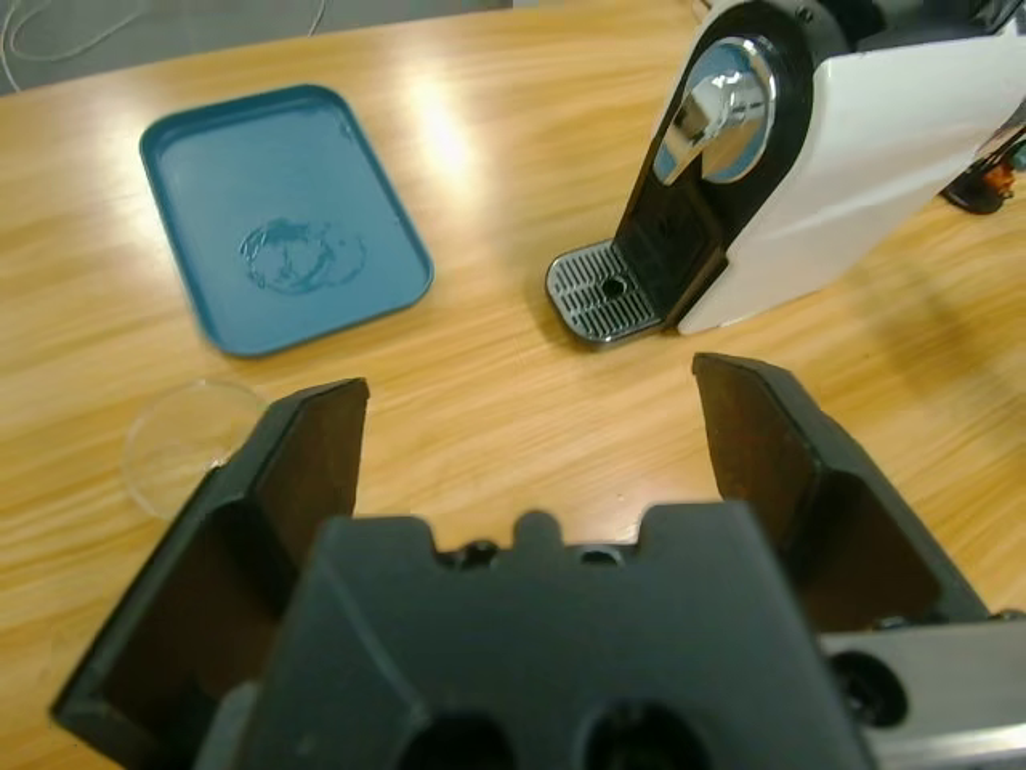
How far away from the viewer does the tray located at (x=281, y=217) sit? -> 37.9 centimeters
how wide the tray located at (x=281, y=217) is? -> 17.2 centimeters
